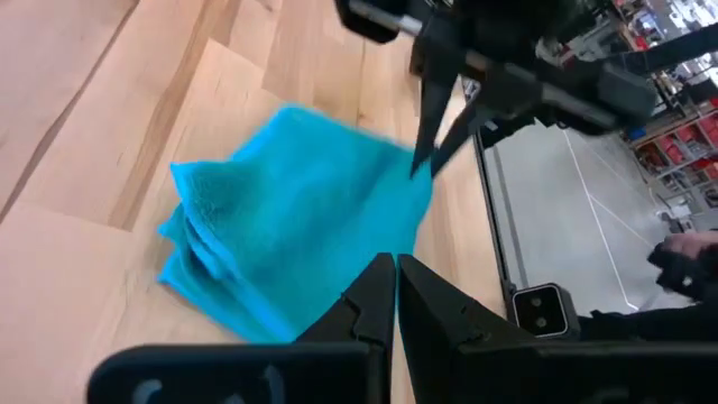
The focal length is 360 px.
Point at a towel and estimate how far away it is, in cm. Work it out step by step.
Position in the image: (287, 217)
Edges: (241, 337), (327, 117)
Size in the image = √((327 − 241)² + (337 − 117)²) = 236 px
Physical size ≈ 14.4 cm
Depth = focal length × physical size ÷ size in the image = 360 × 14.4 ÷ 236 = 22.0 cm
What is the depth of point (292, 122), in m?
0.238
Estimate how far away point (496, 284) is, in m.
0.360
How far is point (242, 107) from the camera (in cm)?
24.5
